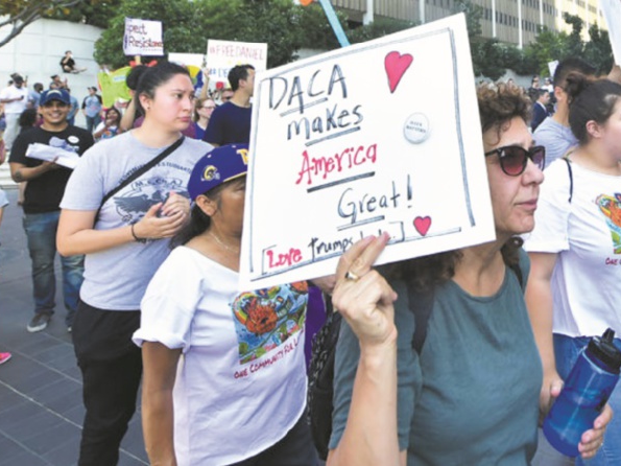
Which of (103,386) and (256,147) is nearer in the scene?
(256,147)

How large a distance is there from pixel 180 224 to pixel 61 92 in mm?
2918

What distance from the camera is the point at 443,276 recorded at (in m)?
1.34

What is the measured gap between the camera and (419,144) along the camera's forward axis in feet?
3.80

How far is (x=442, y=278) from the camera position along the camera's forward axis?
1341 millimetres

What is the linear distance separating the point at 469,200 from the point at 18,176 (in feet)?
14.7

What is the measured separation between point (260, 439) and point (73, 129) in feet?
12.3

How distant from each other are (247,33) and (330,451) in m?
29.5

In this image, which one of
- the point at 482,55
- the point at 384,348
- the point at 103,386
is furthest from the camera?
the point at 482,55

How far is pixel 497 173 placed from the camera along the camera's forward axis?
139 centimetres

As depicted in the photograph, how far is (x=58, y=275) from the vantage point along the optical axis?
22.2ft

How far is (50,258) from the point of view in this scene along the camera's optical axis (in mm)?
5084

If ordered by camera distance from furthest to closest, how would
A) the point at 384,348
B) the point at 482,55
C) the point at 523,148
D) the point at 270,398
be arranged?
the point at 482,55
the point at 270,398
the point at 523,148
the point at 384,348

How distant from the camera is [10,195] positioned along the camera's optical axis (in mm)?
12221

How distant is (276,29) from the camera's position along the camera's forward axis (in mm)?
30518

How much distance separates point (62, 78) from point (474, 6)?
39.0 metres

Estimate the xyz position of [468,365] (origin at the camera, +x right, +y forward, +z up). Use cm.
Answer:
(35, 132, -29)

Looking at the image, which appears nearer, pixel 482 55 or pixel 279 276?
pixel 279 276

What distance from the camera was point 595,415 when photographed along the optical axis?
1.60 m

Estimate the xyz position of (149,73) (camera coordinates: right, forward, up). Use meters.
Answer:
(-0.75, 2.81, 0.74)

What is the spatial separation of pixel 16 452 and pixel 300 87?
9.89ft

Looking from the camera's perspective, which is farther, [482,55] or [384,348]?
[482,55]

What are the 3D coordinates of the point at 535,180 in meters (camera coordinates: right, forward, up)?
(0.54, 1.40, 0.13)
